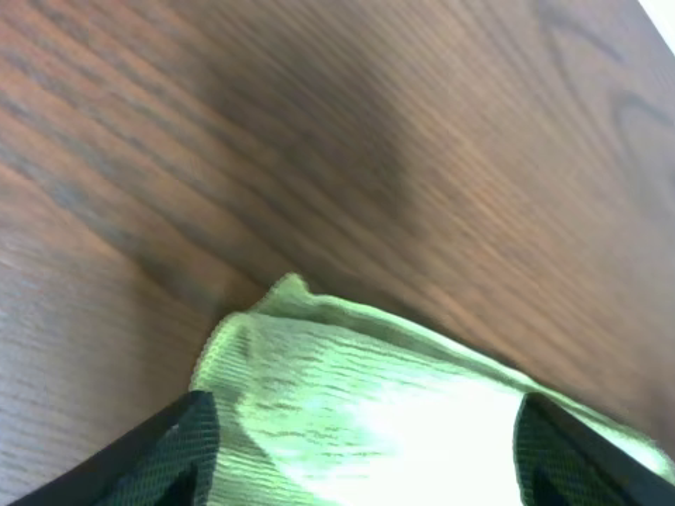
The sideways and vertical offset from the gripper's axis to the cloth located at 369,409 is 4 mm right and 72 mm down.
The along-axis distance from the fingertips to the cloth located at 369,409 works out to 74 mm.
